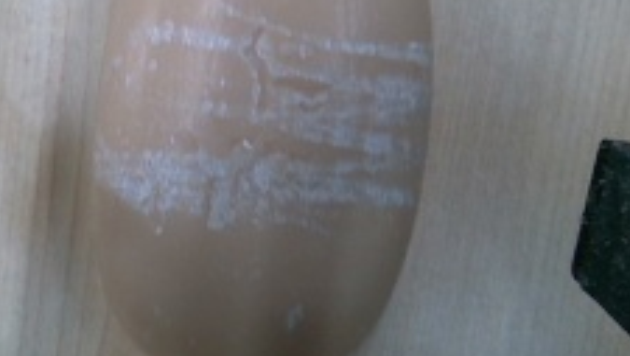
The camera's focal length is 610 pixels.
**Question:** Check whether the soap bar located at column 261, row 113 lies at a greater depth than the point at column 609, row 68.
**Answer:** No.

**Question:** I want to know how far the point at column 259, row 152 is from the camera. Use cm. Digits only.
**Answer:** 9.5

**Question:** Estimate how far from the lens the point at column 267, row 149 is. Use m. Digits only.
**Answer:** 0.095

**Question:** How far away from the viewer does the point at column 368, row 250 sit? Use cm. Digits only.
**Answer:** 10.3

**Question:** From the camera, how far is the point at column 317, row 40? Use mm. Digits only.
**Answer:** 96

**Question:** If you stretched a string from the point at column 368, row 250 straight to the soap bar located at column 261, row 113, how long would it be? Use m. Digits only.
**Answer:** 0.029

